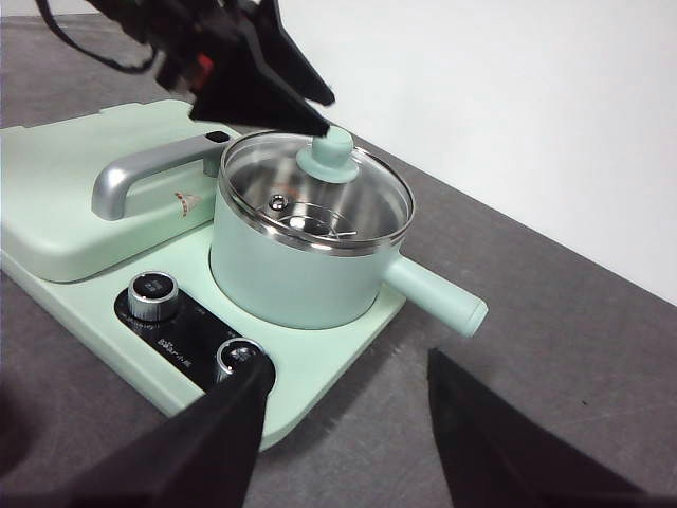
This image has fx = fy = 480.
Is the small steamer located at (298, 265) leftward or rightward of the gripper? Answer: Left!
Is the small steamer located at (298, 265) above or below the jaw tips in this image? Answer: Above.
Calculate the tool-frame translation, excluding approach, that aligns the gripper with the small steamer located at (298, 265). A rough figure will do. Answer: 3 cm left and 6 cm down.
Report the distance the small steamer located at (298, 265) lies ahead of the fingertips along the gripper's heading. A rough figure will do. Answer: 20 cm forward.
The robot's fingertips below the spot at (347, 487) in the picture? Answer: No.
